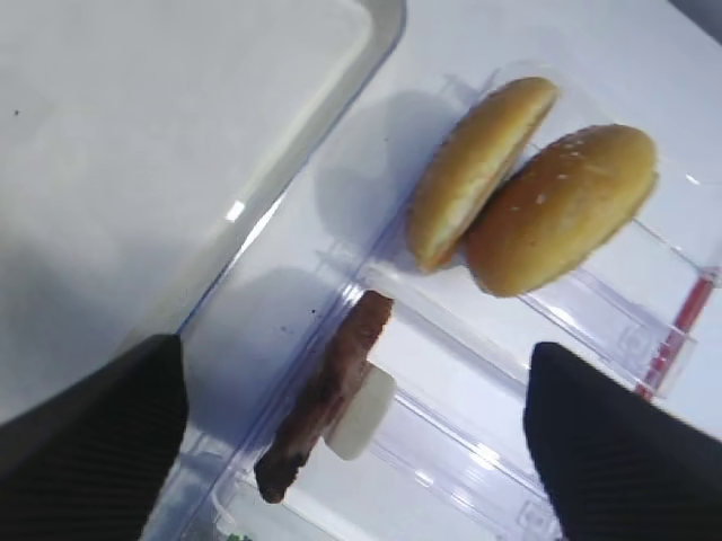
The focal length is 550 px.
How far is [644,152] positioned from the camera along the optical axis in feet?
0.699

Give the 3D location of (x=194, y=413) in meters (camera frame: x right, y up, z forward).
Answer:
(-0.082, -0.078, 0.269)

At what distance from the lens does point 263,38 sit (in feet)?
0.938

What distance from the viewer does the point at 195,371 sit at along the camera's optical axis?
0.887ft

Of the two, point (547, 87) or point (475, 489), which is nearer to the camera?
point (547, 87)

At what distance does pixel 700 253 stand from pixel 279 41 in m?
0.263

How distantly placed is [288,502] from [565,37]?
0.956 ft

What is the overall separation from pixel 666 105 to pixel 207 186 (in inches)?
10.38

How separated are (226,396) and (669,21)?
32.8cm

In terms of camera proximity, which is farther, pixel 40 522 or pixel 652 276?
pixel 652 276

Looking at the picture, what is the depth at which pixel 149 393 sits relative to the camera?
0.333 feet

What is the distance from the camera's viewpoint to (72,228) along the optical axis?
26.3 centimetres

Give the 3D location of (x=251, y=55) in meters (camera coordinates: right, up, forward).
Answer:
(-0.058, 0.102, 0.284)

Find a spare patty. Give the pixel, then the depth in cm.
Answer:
[328, 395], 19.1 cm

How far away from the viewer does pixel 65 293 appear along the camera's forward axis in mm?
261

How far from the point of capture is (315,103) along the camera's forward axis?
0.288 meters

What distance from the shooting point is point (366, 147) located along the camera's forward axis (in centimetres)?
29.2

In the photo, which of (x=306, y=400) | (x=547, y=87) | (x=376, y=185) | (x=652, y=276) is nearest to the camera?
(x=306, y=400)
